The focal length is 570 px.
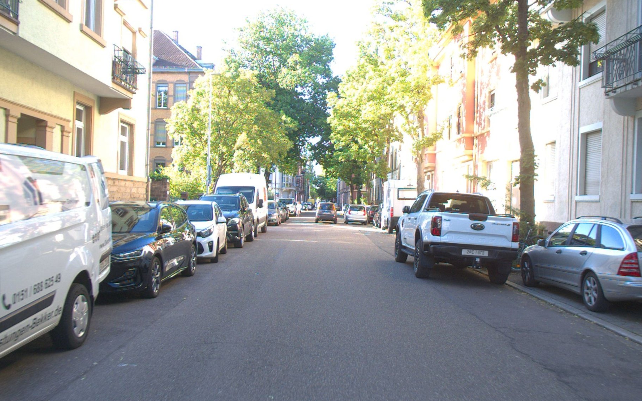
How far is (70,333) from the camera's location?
5.80 m

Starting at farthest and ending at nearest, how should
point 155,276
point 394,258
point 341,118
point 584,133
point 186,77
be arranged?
point 186,77
point 341,118
point 584,133
point 394,258
point 155,276

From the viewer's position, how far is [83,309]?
237 inches

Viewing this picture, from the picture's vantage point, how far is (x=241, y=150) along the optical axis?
3942 cm

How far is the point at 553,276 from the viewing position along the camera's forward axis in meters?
10.5

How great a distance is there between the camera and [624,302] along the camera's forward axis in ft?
31.5

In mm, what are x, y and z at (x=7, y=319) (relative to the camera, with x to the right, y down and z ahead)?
(-2421, 882, 4471)

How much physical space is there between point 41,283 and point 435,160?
1418 inches

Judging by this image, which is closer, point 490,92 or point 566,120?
point 566,120

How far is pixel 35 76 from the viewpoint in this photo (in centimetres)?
1374

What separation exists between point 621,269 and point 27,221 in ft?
25.3

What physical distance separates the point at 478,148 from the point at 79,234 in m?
25.5

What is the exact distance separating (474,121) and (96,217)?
2545cm

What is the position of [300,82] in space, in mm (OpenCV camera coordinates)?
(-2527, -14014, 70939)

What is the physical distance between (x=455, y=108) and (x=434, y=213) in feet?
71.4

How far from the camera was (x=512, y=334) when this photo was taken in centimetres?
698

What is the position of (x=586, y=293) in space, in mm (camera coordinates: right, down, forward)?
(4344, 1444, 9246)

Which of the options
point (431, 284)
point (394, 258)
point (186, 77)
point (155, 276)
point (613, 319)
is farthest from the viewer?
point (186, 77)

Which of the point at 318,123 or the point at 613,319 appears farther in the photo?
the point at 318,123

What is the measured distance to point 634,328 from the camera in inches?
298

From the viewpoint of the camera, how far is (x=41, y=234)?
16.8ft

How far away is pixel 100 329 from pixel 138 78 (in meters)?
16.4

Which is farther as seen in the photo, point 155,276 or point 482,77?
point 482,77
